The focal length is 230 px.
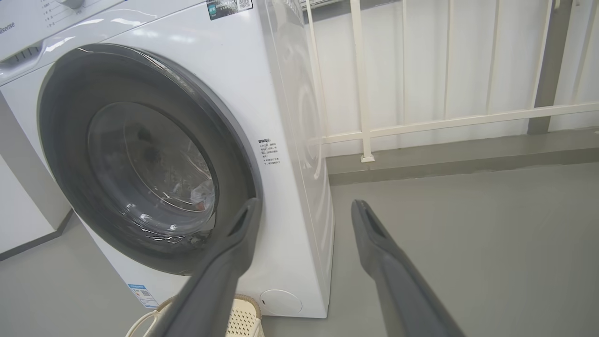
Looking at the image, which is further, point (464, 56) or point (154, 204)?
point (464, 56)

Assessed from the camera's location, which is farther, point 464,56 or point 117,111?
point 464,56

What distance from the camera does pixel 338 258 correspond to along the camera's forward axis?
72.4 cm

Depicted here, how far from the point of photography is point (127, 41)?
0.35m

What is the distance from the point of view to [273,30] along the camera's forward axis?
34.9 centimetres

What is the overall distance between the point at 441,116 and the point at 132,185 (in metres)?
1.24

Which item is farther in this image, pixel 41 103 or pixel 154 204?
pixel 154 204

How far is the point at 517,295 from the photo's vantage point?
500 millimetres

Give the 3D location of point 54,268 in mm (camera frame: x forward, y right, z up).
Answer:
(1006, -1127, -466)

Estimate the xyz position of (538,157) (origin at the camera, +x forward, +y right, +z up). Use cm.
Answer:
(98.0, 109.9, 5.1)

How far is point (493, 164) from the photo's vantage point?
1046 mm

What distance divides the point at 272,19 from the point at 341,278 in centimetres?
64.8

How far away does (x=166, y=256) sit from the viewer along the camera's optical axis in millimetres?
496

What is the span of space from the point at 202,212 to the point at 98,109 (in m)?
0.29

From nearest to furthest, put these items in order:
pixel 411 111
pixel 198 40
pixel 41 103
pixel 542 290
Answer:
pixel 198 40 < pixel 41 103 < pixel 542 290 < pixel 411 111

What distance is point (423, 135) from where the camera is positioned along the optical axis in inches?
46.06

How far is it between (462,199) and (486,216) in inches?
5.03

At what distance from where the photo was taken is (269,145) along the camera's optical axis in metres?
0.38

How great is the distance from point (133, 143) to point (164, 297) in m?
0.43

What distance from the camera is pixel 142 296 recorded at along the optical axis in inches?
25.64

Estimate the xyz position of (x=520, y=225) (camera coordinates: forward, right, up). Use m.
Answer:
(0.689, 0.708, -0.180)

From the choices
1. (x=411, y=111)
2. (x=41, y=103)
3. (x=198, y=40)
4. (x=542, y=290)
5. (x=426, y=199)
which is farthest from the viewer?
(x=411, y=111)

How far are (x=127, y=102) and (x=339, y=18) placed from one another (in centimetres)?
89.0
